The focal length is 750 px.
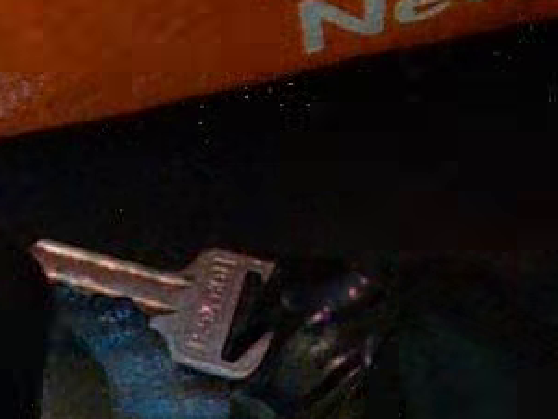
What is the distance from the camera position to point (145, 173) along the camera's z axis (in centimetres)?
12.3

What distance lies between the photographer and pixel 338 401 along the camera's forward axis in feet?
0.374

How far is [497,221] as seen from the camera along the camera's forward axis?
0.124m

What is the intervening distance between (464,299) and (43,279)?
54 mm

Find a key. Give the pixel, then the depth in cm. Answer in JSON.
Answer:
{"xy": [162, 297], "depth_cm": 11.3}

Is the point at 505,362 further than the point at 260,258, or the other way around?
the point at 260,258

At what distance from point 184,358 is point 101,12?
53 millimetres

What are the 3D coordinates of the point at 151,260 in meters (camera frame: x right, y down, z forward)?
(-0.021, 0.008, 0.118)

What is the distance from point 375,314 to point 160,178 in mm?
40

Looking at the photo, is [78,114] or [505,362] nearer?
[505,362]

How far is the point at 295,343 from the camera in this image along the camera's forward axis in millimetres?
113

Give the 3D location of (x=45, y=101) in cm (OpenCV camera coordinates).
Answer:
(-3.1, -1.4, 9.5)

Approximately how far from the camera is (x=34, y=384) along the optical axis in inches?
3.32

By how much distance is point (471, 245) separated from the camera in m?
0.121

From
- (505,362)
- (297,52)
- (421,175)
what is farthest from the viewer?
(421,175)

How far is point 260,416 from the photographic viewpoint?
114 mm

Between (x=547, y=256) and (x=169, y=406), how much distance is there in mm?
63

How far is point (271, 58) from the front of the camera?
0.326 feet
